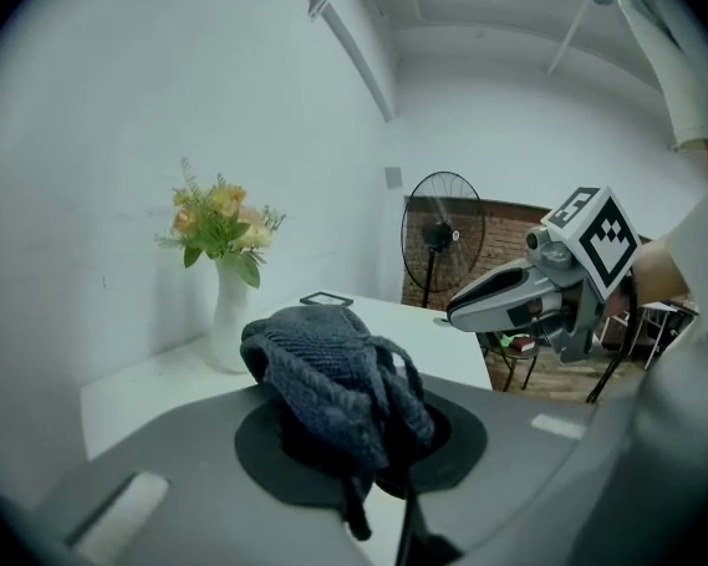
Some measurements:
Depth comparison of the surface at [237, 184] and the cloth seen at [334, 373]: the farther is the surface at [237, 184].
From where the picture was taken, the surface at [321, 154] is about 27.0 inches away.
Relative to the camera, the surface at [368, 139] sits at a depth of 43.7 inches.
From the lens, the surface at [406, 195] is about 65.1 inches away.
